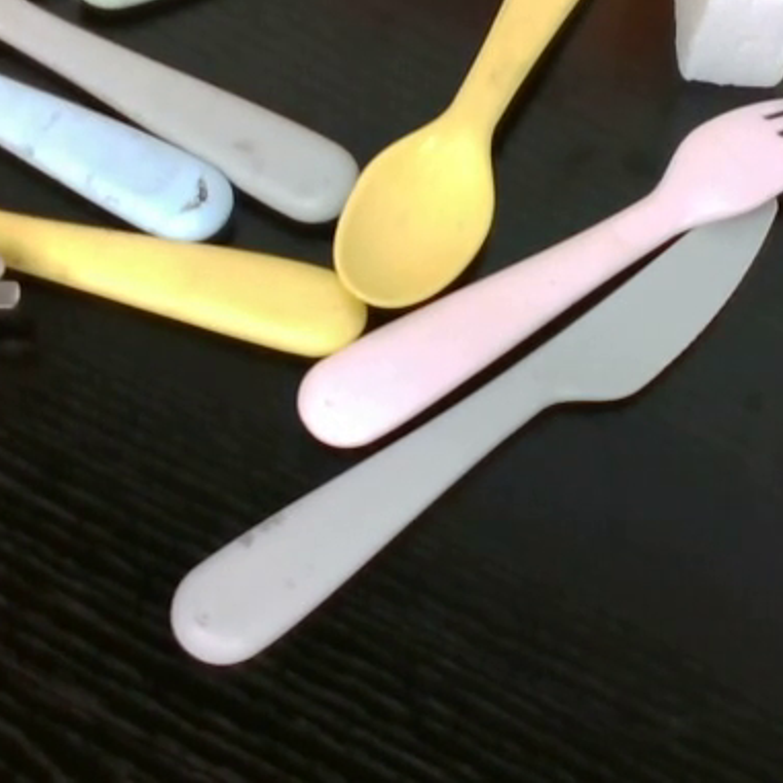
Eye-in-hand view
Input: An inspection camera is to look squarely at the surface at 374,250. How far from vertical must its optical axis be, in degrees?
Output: approx. 2°
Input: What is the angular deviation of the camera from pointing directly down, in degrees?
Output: approx. 23°
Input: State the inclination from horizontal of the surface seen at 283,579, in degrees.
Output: approx. 3°
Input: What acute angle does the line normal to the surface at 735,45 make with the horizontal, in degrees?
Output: approx. 3°
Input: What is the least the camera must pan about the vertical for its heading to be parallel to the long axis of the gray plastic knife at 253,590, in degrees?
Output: approx. 53°
